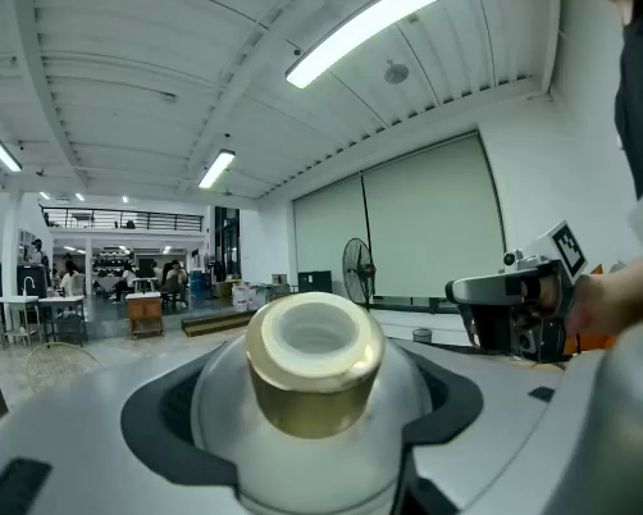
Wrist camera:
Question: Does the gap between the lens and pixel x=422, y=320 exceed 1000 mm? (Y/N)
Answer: Y.

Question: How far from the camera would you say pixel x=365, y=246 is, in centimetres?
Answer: Roughly 207.1 cm.

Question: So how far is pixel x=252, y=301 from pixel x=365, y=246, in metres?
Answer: Roughly 3.361 m.

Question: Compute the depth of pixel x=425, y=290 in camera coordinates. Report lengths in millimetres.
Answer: Roughly 2534 mm.

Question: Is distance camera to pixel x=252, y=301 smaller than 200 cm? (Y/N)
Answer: N.

